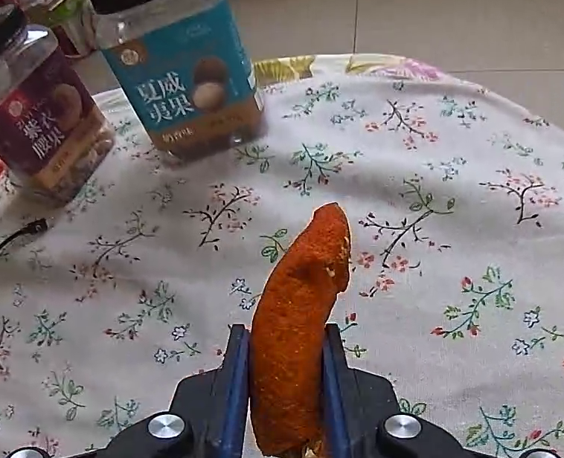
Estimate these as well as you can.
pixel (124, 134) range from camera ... 41.1 centimetres
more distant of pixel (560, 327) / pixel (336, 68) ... pixel (336, 68)
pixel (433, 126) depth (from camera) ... 31.8 centimetres
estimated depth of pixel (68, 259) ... 32.2 centimetres
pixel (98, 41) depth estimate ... 28.4 centimetres
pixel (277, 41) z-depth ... 102.0 centimetres
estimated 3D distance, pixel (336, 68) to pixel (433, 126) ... 11.6 centimetres
